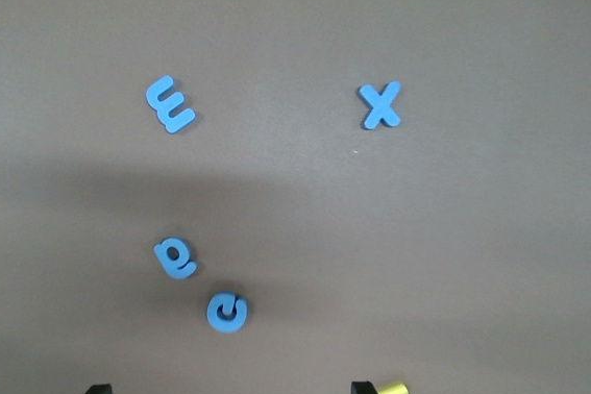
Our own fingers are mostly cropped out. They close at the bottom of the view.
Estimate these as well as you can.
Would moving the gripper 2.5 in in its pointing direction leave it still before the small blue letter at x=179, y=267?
yep
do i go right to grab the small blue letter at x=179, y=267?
nope
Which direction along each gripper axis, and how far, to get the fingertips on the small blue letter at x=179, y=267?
2.0 in left, 0.9 in up, 6.1 in forward
